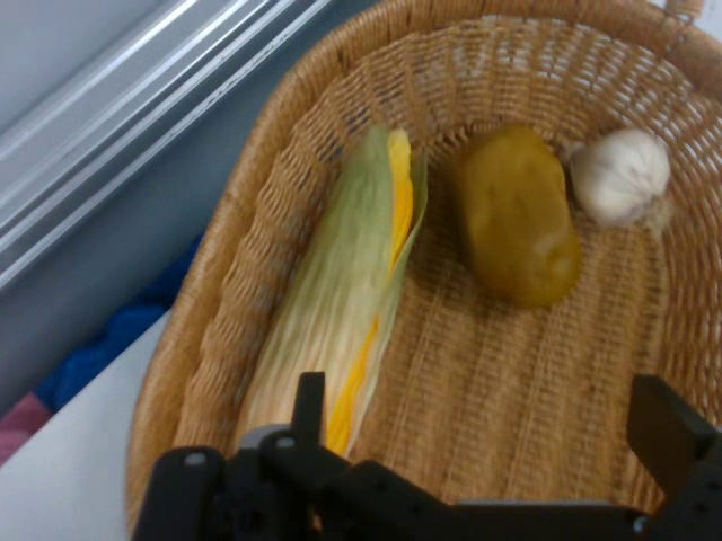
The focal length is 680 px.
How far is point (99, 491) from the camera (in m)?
0.33
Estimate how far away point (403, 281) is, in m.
0.36
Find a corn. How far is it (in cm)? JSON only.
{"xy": [326, 315], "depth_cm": 30.2}
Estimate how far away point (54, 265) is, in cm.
50.7
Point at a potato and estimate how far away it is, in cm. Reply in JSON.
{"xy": [519, 214], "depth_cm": 31.7}
